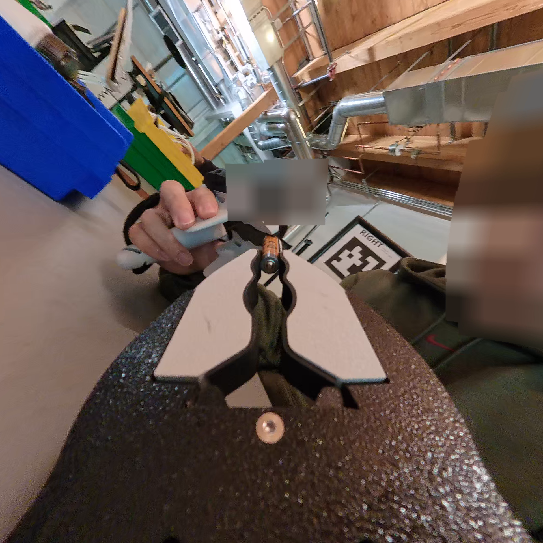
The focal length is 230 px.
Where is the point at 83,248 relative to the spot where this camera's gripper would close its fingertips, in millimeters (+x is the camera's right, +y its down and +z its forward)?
(-188, -13, 86)

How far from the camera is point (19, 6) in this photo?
193mm

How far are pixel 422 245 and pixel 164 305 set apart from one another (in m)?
3.328

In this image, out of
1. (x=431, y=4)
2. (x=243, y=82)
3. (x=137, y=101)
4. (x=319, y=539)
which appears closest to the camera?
(x=319, y=539)

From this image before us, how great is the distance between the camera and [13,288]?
14.1cm

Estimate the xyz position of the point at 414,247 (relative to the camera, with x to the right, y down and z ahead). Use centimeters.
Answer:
(182.4, -30.9, 291.3)

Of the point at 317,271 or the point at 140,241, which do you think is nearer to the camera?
the point at 317,271

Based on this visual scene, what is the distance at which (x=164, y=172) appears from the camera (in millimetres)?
741

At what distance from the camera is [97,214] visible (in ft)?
1.020

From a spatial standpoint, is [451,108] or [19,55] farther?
[451,108]

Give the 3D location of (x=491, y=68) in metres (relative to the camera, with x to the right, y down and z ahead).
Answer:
(1.373, -1.266, 1.419)

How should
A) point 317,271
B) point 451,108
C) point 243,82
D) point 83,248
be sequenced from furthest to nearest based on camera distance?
point 243,82 > point 451,108 > point 83,248 > point 317,271

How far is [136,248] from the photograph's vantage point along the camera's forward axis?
20.9 cm

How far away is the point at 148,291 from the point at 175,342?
0.750 feet

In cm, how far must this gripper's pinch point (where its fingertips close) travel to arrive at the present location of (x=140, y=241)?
13.0

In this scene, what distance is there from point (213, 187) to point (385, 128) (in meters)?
4.086

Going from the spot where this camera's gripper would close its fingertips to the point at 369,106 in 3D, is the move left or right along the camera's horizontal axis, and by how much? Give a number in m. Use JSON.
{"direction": "right", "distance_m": 1.000}

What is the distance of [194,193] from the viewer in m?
0.188

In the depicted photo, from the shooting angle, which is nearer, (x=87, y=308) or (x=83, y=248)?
(x=87, y=308)

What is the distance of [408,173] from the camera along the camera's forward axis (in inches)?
139.79

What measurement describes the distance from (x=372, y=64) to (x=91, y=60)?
3561 millimetres

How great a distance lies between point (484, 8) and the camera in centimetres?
152.7

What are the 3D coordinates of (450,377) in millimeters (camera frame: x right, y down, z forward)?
(233, 138, 297)

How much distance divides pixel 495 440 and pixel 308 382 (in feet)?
1.035

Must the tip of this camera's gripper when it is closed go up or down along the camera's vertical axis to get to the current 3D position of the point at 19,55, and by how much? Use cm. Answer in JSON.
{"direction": "up", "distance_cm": 16.5}

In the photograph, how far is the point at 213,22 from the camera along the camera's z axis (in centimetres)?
408.1

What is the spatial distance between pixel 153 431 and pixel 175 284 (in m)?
0.262
